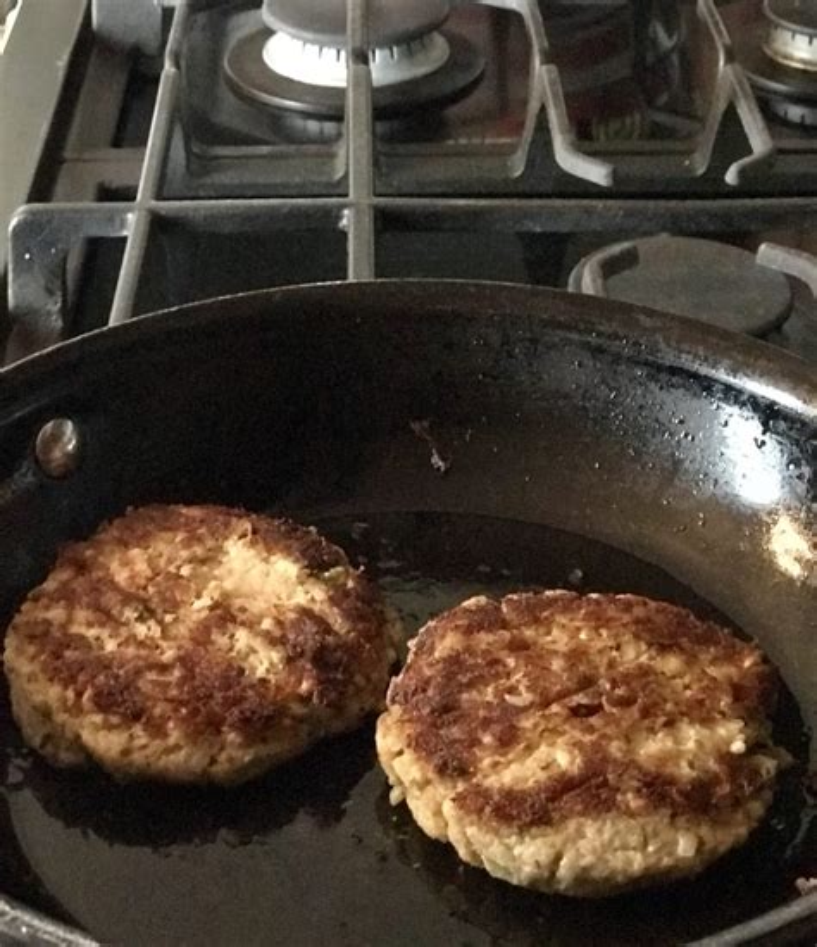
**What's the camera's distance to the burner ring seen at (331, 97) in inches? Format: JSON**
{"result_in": 28.5}

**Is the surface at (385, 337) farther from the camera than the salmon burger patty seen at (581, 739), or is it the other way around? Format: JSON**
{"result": "surface at (385, 337)"}

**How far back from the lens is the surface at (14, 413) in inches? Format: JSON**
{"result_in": 20.4}

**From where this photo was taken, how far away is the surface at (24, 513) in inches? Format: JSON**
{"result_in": 21.1}

